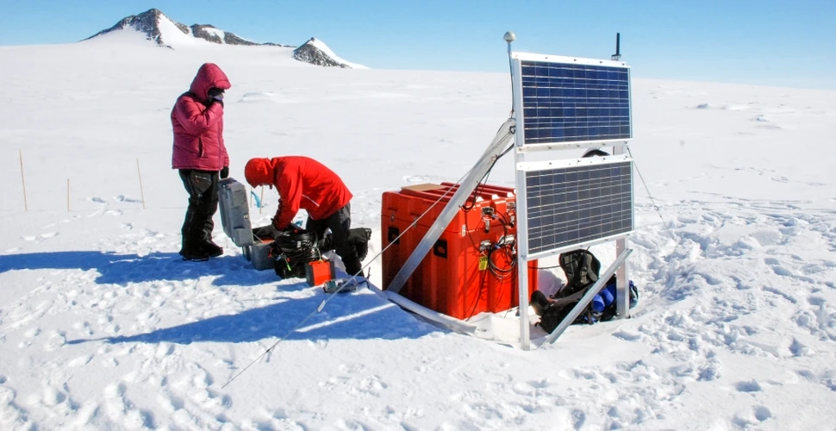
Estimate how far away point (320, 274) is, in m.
5.449
